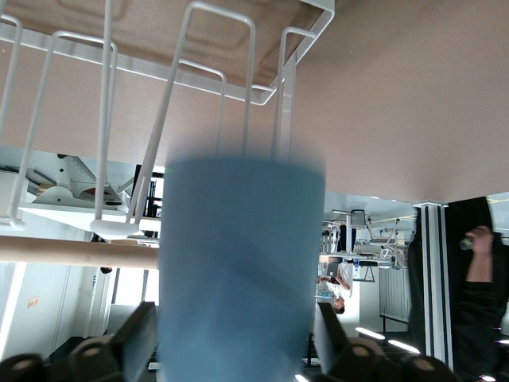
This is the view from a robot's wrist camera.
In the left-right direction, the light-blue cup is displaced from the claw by 0.005 metres to the right.
